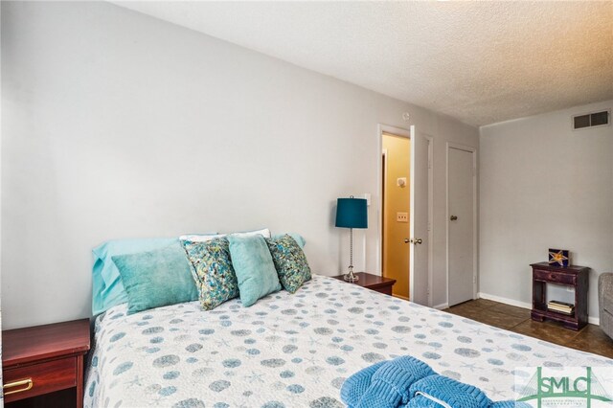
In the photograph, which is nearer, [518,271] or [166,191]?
[166,191]

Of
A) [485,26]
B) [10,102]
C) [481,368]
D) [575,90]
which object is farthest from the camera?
[575,90]

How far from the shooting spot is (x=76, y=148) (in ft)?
6.21

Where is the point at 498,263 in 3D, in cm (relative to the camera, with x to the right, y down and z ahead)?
(275, 86, 462)

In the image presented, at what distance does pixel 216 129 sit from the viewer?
7.88 feet

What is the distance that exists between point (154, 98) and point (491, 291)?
4903 mm

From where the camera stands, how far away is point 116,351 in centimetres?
125

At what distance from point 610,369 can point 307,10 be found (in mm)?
2274

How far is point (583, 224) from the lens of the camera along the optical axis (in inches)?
152

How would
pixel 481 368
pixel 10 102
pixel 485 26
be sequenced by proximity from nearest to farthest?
pixel 481 368, pixel 10 102, pixel 485 26

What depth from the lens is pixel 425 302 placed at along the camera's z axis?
149 inches

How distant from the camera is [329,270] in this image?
3.07 m

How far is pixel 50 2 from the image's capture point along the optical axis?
72.1 inches

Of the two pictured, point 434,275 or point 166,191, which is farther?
point 434,275

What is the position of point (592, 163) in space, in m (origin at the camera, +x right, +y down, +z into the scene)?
(3.37, -0.48, 3.80)

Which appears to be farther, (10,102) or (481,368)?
(10,102)

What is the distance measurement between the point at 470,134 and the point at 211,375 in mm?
4800

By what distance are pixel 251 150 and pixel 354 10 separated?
1.22 m

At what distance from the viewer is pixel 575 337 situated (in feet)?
10.9

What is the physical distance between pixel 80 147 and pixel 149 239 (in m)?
0.67

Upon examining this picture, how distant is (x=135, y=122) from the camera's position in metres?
2.08

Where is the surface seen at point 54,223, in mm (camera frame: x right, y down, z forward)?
(-1429, 111, 1826)

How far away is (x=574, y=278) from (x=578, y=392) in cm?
342
